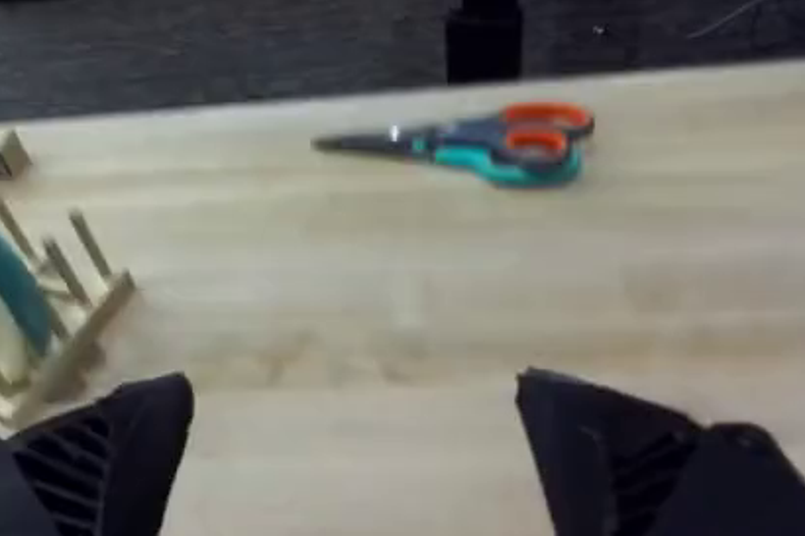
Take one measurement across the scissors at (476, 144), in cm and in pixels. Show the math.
Real span ≈ 20.3 cm
Edge pixels: (315, 144), (578, 144)
Apparent span = 578 - 315 = 263 px
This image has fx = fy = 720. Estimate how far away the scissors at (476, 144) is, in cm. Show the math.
Distance from the camera = focal length × real span / apparent span = 720 × 20.3 / 263 = 55.6 cm
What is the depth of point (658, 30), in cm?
236.4
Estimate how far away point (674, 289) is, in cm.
44.2
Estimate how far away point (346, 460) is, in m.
0.390
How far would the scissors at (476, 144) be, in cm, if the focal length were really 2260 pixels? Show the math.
Distance from the camera = focal length × real span / apparent span = 2260 × 20.3 / 263 = 174.4 cm
